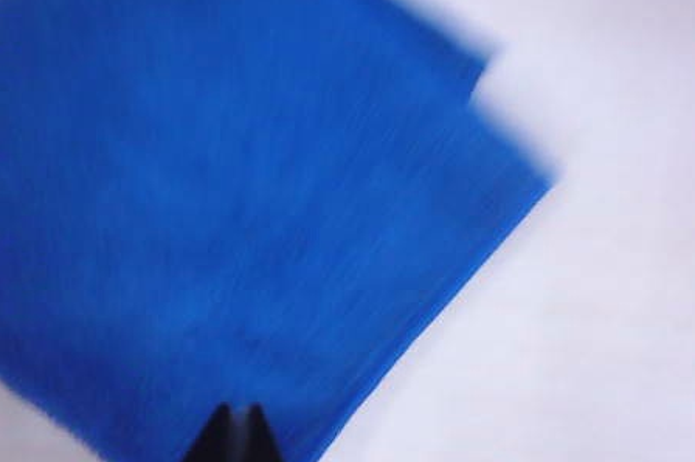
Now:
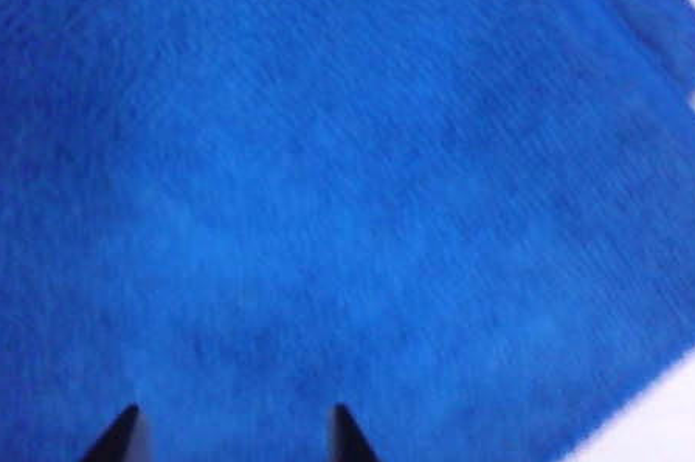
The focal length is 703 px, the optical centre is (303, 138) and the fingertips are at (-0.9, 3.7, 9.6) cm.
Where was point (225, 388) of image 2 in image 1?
[189, 280]
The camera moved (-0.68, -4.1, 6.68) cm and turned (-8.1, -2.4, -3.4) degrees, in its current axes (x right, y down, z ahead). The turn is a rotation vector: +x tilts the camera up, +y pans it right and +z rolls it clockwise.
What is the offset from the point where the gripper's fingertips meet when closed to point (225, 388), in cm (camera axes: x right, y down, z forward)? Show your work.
Same point in image 1: (189, 280)
Lens distortion: small
With the camera's turn undone = (189, 280) rotated by (8.1, 2.4, 3.4) degrees = (216, 172)
Parallax in y = 172 − 388 = -216 px
Pixels from centre = 172 − 138 = 34 px
Depth = (focal length × move down − pixels from centre × move ahead) ÷ parallax = (703 × (-4.1) − 34 × 6.68) ÷ (-216) = (-2882.3 − 227.12) ÷ (-216) = -3109.42 ÷ (-216) = 14.4 cm
Right of the camera = (x − centre x) × depth ÷ focal length = (225 − 303) × 14.4 ÷ 703 = -1.6 cm
Down from the camera = (y − centre y) × depth ÷ focal length = (388 − 138) × 14.4 ÷ 703 = 5.1 cm
Offset = (right, down, depth) − fingertips = (-1.6, 5.1, 14.4) − (-0.9, 3.7, 9.6) = (-0.7, 1.4, 4.8) cm
Between the fingers? no
